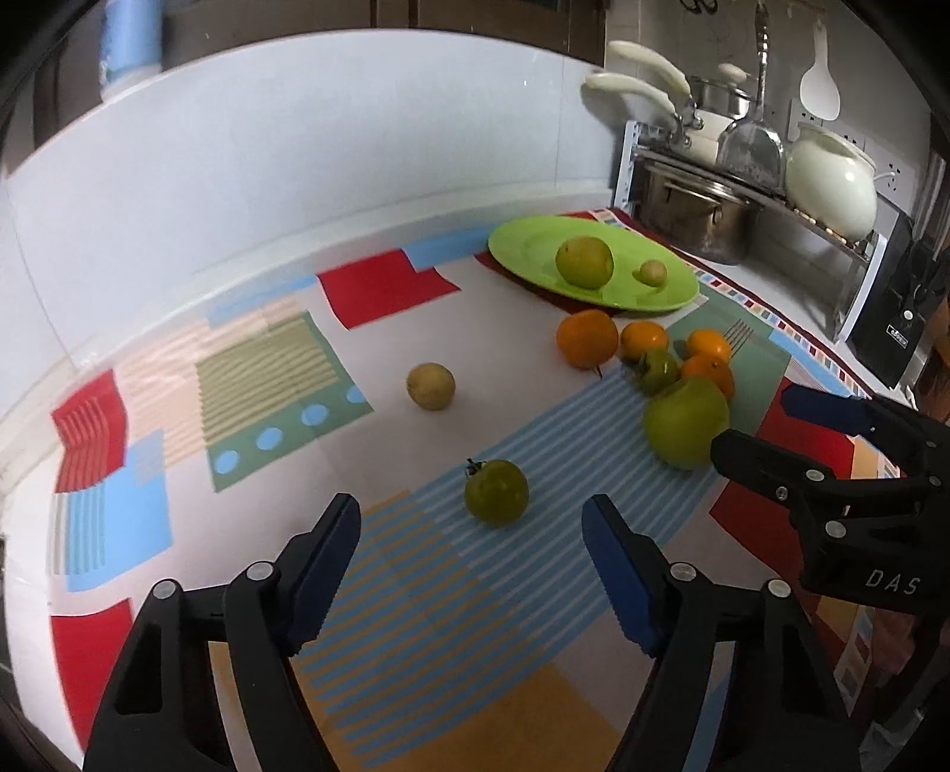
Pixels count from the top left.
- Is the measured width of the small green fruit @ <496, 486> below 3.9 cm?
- yes
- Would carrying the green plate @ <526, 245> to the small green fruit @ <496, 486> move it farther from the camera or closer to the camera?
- closer
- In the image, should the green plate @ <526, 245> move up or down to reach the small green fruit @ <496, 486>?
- down
